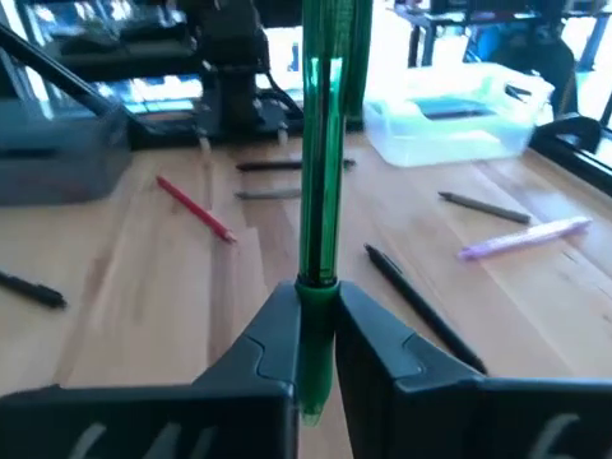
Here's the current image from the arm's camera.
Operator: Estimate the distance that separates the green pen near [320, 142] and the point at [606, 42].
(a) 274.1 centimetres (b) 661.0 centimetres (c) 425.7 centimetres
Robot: c
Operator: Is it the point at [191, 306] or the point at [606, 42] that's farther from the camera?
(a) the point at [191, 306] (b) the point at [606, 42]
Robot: b
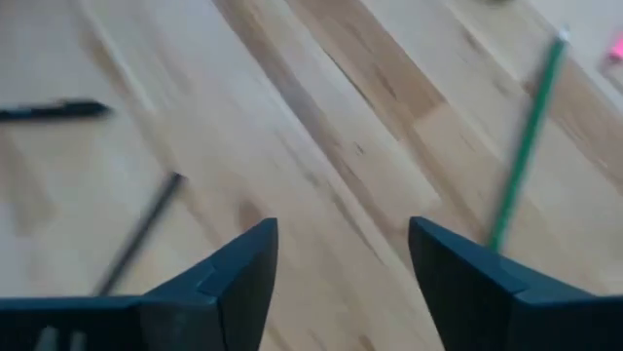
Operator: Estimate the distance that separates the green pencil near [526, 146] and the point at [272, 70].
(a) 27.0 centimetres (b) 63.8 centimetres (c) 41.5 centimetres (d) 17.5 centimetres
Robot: d
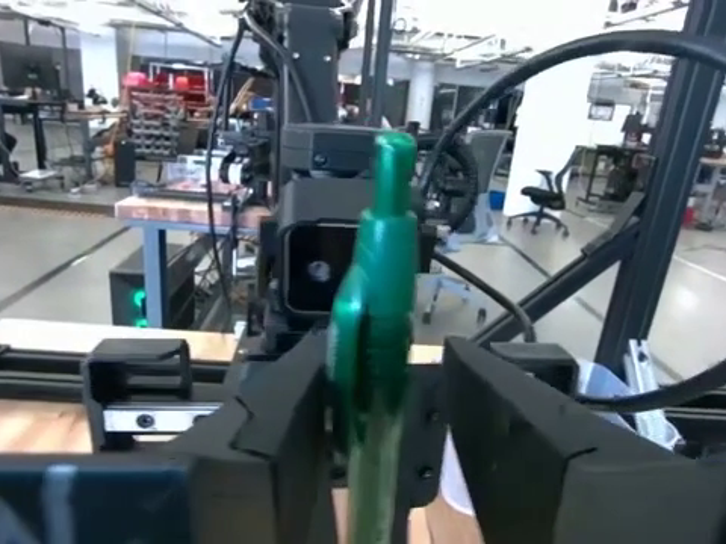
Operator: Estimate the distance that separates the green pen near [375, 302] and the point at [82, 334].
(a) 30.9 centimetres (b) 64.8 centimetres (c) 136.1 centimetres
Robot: b
